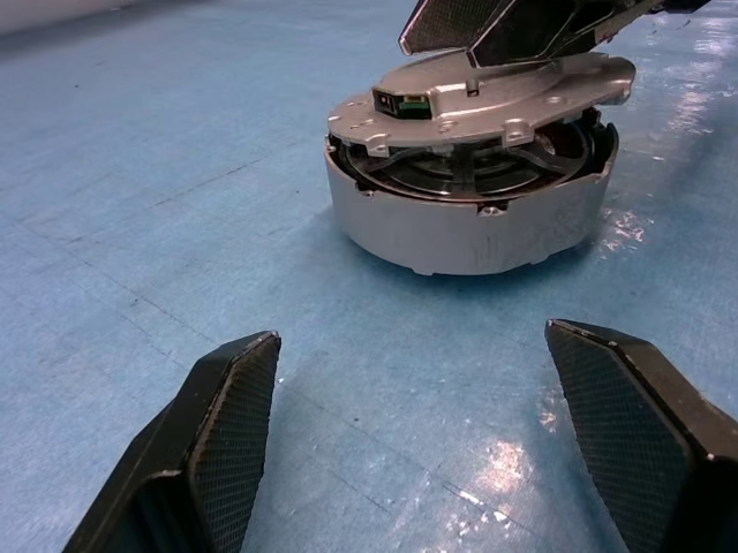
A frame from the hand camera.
Operator: Give me the range from the camera to the spot at pixel x=126, y=280. In cm, please. Roughly is fine. Say it as you would aloud.
Robot: Fifteen centimetres
Operator: Find the distance between the spot at pixel x=126, y=280 and the spot at pixel x=162, y=433. In cm, please. Roughly is fine. Say it as you would aloud.
Robot: Ten centimetres
Operator: How far do you reckon the spot at pixel x=171, y=461 is from the spot at pixel x=558, y=377? In cm, please. Roughly is fine. Say it as you would aloud.
Robot: Nine centimetres
Operator: How much distance lies between the spot at pixel x=557, y=423 and the spot at pixel x=293, y=191, point to point? In cm, please. Roughly is fine. Say it as you would aloud.
Robot: Thirteen centimetres
Operator: Which is the more distant of the spot at pixel x=558, y=377 and the spot at pixel x=162, y=433?
Robot: The spot at pixel x=558, y=377
Operator: Farther one, the spot at pixel x=293, y=191 or the spot at pixel x=220, y=404?
Robot: The spot at pixel x=293, y=191
Operator: Need depth of the spot at pixel x=171, y=461 from the camera. In cm, please. Roughly is fine. Say it as you would aloud.
Robot: Six centimetres
